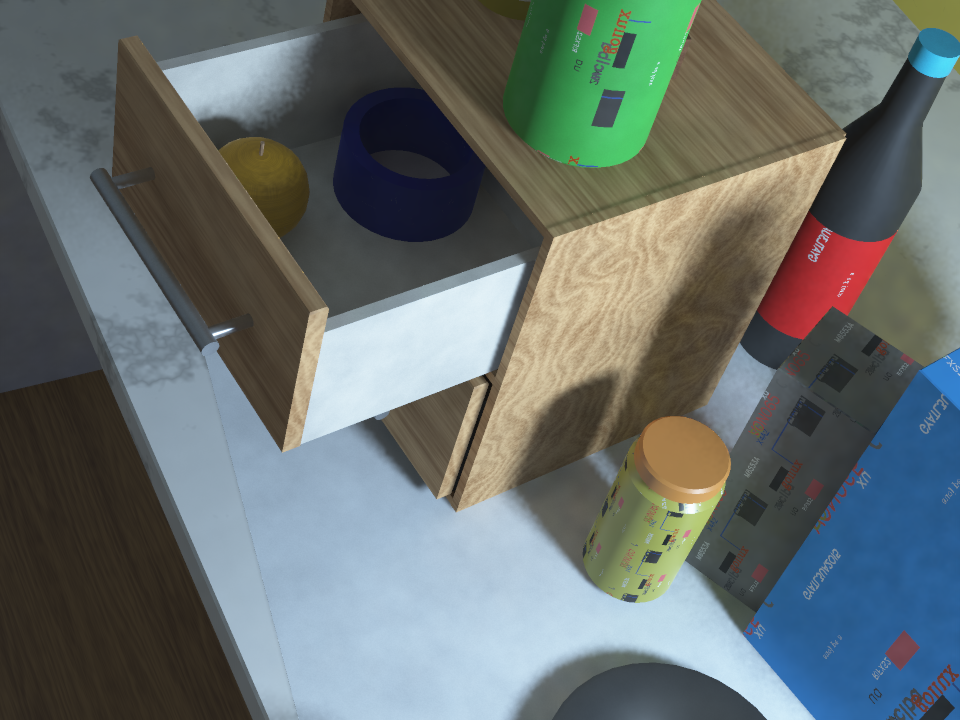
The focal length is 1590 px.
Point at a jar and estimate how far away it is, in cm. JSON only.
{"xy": [656, 508], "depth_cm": 99.0}
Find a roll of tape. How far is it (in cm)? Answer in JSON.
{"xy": [396, 194], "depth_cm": 101.3}
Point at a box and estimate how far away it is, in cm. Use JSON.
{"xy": [799, 453], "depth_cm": 98.3}
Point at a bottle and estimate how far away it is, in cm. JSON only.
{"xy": [854, 207], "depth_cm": 111.0}
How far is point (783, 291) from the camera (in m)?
1.191
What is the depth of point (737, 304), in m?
1.096
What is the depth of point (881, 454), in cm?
90.9
